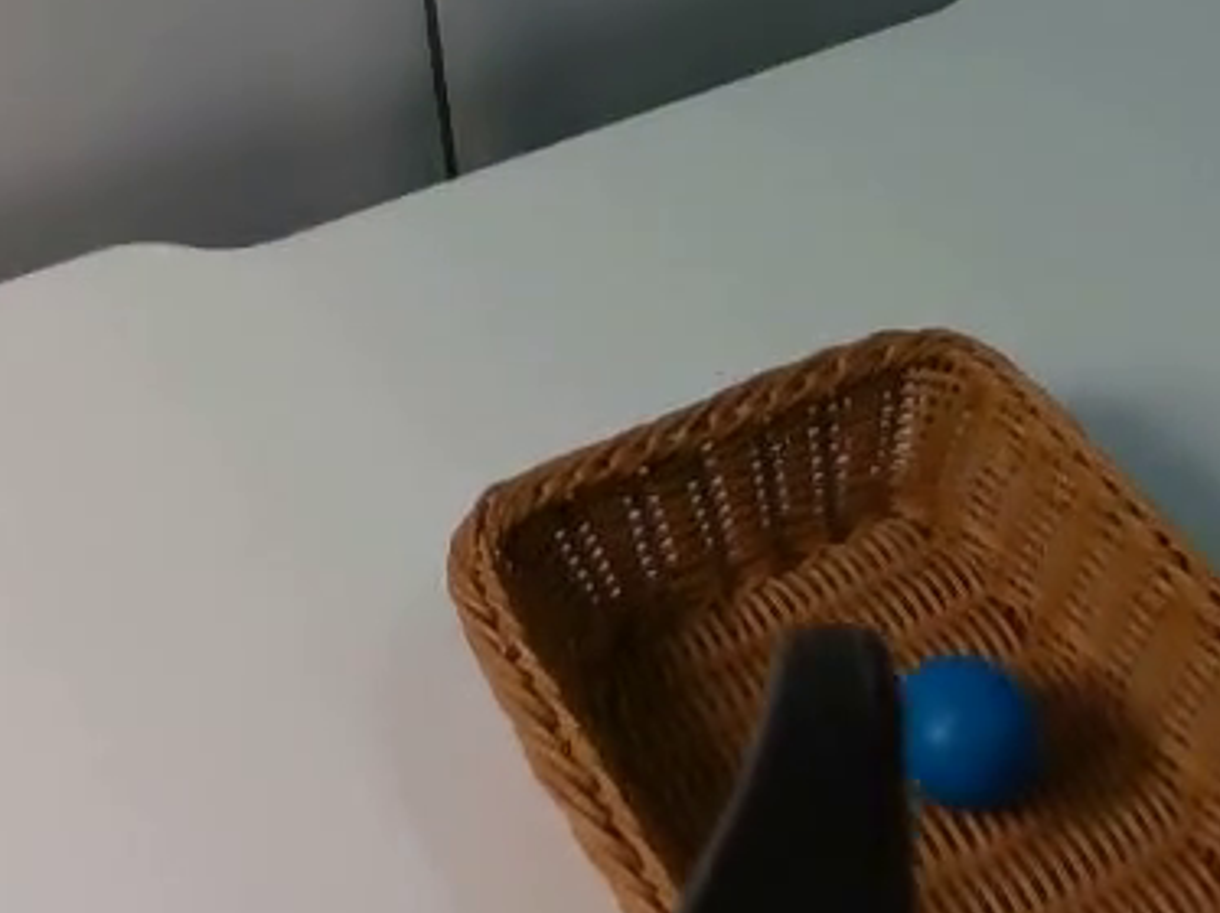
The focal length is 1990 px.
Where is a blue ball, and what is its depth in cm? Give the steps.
Position in the image: (967, 722)
Endpoints: (970, 657), (970, 807)
Apparent size = 807 - 657 = 150 px
True size ≈ 4.1 cm
Distance = focal length × true size / apparent size = 1990 × 4.1 / 150 = 54.4 cm
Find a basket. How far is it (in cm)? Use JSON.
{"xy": [895, 487], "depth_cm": 66.5}
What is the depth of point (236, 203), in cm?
85.5
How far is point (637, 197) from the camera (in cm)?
81.6
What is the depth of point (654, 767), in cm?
59.1
